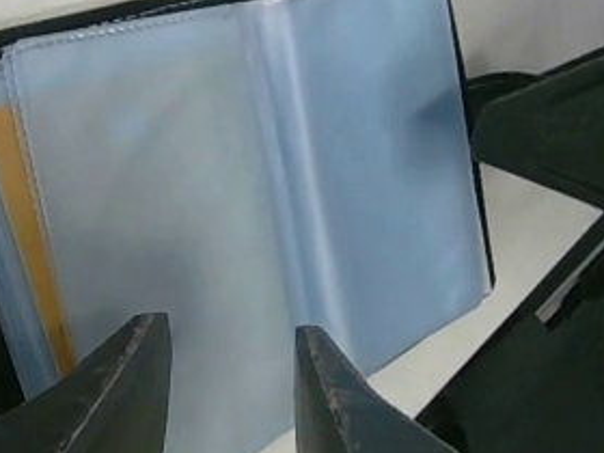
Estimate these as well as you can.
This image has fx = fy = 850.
- Estimate depth: point (242, 29).
- It's roughly 0.177 metres from the lens.
- camera to point (61, 162) distance pls
- I'd estimate 0.149 metres.
- How far from the camera would you say point (5, 145) is?
- Maybe 0.142 metres.
- i need the depth for point (26, 89)
- I'd say 0.143 metres.
- What is the depth value of point (300, 316)?
- Point (300, 316) sits about 0.195 metres away.
- Need depth of point (540, 408) from the camera.
- Roughly 0.296 metres from the viewpoint.
- Does the gap between the lens and point (190, 171) exceed 0.085 metres? Answer yes or no.
- Yes.
